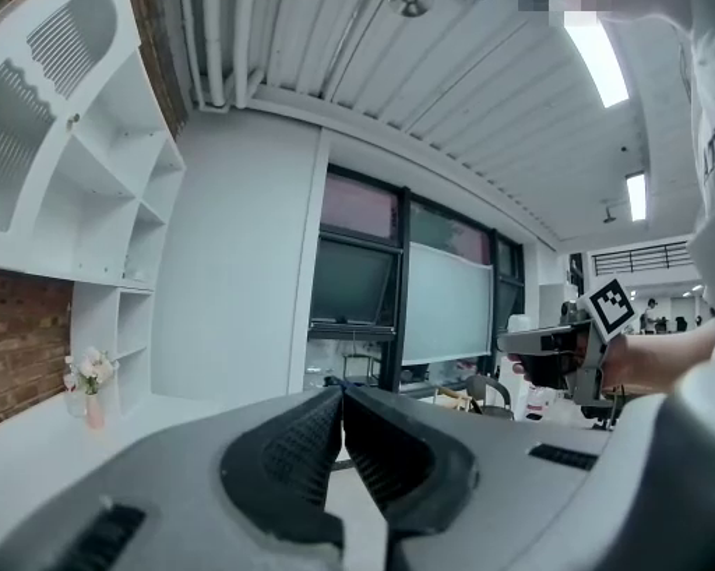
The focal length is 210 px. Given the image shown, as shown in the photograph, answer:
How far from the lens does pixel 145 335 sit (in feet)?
2.24

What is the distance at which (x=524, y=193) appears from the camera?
7.829ft

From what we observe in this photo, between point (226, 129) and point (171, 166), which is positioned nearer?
point (171, 166)

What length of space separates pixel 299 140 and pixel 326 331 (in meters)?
1.55

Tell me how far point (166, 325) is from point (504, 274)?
3.94 metres

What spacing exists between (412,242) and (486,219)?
4.582ft

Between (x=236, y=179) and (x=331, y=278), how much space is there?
3.554 ft

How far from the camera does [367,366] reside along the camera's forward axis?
83.89 inches

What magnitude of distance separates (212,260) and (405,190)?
1.94 meters

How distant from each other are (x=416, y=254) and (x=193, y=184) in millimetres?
2077

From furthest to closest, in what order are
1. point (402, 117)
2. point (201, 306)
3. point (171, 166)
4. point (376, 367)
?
point (376, 367)
point (402, 117)
point (201, 306)
point (171, 166)

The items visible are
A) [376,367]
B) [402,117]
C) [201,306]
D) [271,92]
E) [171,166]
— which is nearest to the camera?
[171,166]

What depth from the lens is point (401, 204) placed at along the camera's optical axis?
2145 millimetres

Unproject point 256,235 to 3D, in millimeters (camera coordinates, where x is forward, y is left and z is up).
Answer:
(1245, 647, 326)

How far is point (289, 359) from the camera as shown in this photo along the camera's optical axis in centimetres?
128.3

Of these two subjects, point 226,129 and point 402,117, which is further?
point 402,117

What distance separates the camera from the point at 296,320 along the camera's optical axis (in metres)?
1.31

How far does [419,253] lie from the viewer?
2.24m

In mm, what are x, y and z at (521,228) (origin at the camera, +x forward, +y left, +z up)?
(2794, -2537, 871)

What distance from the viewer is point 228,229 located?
1.17 meters

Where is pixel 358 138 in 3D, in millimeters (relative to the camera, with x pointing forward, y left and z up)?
(1615, -25, 1270)

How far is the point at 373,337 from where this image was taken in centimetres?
188.5

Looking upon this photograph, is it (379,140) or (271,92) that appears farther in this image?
(379,140)
